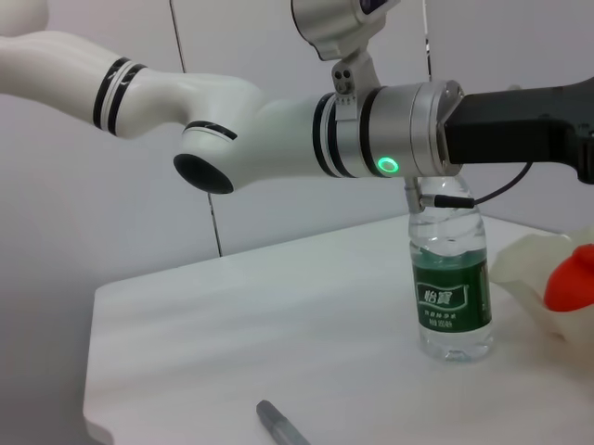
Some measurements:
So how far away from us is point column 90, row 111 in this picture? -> 444 mm
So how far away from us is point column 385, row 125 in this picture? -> 367 mm
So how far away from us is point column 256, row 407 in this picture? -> 425 mm
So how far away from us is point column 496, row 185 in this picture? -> 868 mm
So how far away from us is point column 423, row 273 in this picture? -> 449 mm
